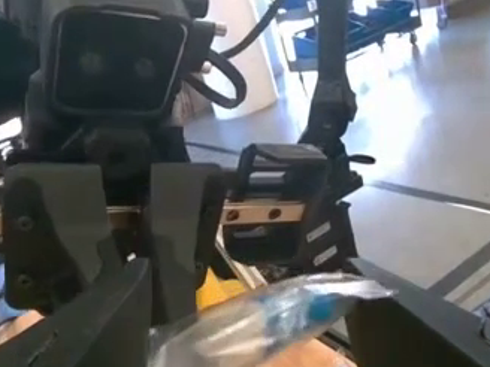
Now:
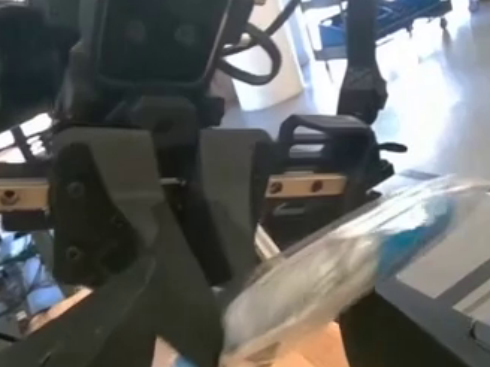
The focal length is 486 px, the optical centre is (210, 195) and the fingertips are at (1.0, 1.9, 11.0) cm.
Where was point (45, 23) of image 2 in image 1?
[20, 34]
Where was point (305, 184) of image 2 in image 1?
[262, 211]
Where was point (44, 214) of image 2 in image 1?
out of view
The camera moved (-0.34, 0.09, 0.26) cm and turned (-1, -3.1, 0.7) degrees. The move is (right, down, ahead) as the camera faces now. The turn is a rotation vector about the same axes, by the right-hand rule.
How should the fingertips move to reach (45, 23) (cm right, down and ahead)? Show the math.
Match in image 1: (20, 34)
Lens distortion: small
With the camera's turn undone = (20, 34) rotated by (1, 3.1, -0.7) degrees = (47, 30)
Parallax in y = 30 − 23 = 7 px, too small to triangulate
Depth ≈ 23.3 cm
Right of the camera = (x − centre x) × depth / focal length = (45 − 210) × 23.3 / 486 = -7.9 cm
Down from the camera = (y − centre y) × depth / focal length = (23 − 195) × 23.3 / 486 = -8.2 cm
From the fingertips = (right, down, depth) − fingertips = (-7.9, -8.2, 23.3) − (1.0, 1.9, 11.0) = (-8.9, -10.1, 12.3) cm
If I closed now, would that point be between the fingertips? no
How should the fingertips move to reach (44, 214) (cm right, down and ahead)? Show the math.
Match in image 1: out of view, so can't triangulate
Depth ≈ 16.6 cm
Right of the camera = (x − centre x) × depth / focal length = (44 − 210) × 16.6 / 486 = -5.7 cm
Down from the camera = (y − centre y) × depth / focal length = (214 − 195) × 16.6 / 486 = 0.6 cm
From the fingertips = (right, down, depth) − fingertips = (-5.7, 0.6, 16.6) − (1.0, 1.9, 11.0) = (-6.7, -1.3, 5.6) cm
If I closed now, would that point be between the fingertips? no
